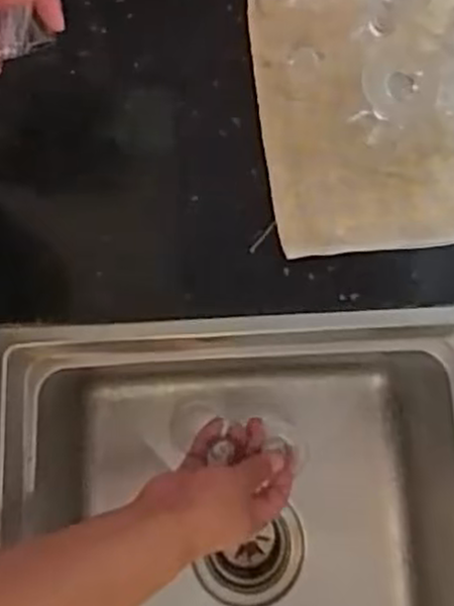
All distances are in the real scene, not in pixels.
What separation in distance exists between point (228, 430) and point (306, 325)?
0.124 meters

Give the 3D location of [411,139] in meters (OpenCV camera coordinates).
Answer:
(0.151, -0.134, 0.608)

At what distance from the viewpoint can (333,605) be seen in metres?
0.796

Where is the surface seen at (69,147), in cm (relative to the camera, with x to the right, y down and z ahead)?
(-13.2, -13.0, 62.1)

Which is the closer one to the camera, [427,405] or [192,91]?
[192,91]

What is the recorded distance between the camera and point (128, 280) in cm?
61.1

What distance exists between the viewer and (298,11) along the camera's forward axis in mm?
611

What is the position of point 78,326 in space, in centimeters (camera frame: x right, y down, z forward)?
(-11.6, 1.6, 60.5)

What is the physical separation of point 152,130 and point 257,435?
0.886 feet

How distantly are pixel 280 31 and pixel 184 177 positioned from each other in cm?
14.8

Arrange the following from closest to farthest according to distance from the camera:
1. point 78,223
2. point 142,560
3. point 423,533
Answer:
point 142,560
point 78,223
point 423,533

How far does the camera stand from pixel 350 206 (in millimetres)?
606

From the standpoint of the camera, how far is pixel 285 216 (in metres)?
0.606

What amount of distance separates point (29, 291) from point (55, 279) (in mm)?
22

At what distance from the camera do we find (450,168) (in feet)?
2.000

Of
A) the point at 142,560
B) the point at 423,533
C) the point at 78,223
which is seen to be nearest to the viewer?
the point at 142,560

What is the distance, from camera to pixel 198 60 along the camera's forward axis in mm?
623

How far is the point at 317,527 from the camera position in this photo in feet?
2.706

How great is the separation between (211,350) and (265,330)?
49 millimetres

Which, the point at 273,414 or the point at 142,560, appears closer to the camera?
the point at 142,560

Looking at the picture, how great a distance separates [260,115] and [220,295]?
152 mm

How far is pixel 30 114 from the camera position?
2.031 ft
